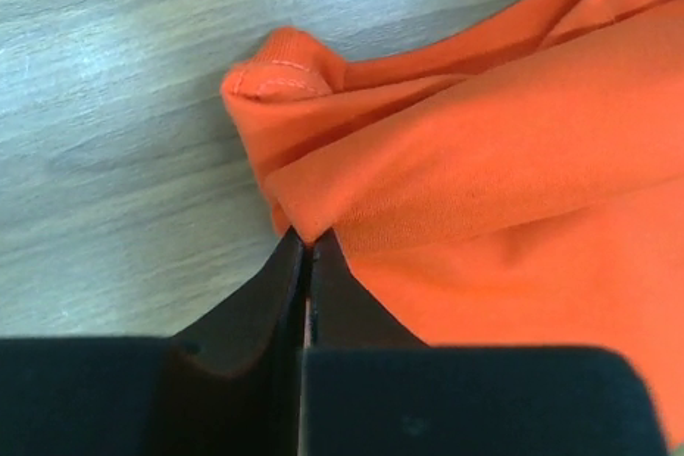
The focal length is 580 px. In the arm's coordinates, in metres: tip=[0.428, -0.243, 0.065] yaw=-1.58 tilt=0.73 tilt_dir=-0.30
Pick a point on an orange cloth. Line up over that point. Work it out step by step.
Orange cloth: pixel (574, 171)
Spot straight below the gripper: (281, 200)
Gap right in the image ~ 0.072 m
Gap up in the image ~ 0.016 m
Image right, in the arm's axes = (cos(yaw), sin(yaw)) = (cos(-1.58), sin(-1.58)) = (-0.009, -1.000)
Image up, in the arm's axes = (-sin(yaw), cos(yaw)) = (1.000, -0.009)
Move = gap right * image right + gap up * image up = 0.072 * (-0.009, -1.000) + 0.016 * (1.000, -0.009) = (0.015, -0.072) m
Goal = tip + move = (0.428, -0.243) + (0.015, -0.072) = (0.443, -0.315) m
Length of the move = sqrt(0.015**2 + (-0.072)**2) = 0.074 m
Lined up to begin with (within 0.02 m)? 0.074 >= 0.02, so no
